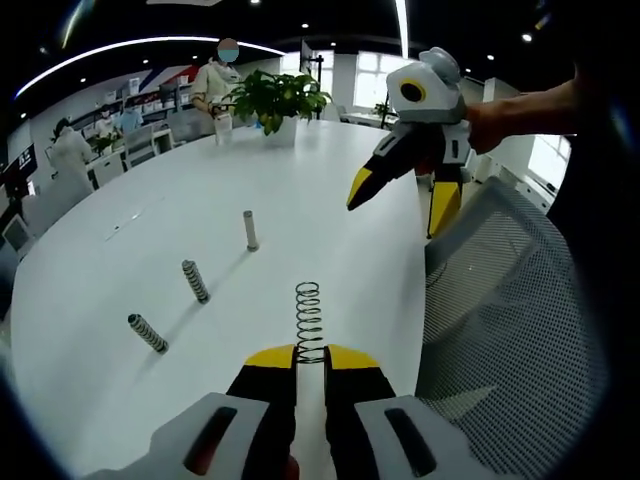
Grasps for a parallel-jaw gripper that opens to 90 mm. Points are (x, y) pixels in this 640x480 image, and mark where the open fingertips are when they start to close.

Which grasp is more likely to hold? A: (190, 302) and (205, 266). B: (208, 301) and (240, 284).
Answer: A

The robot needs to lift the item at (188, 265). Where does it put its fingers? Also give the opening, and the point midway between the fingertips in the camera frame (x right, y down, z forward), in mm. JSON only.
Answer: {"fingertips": [[182, 291], [211, 275]], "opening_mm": 38, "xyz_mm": [-127, 37, 200]}

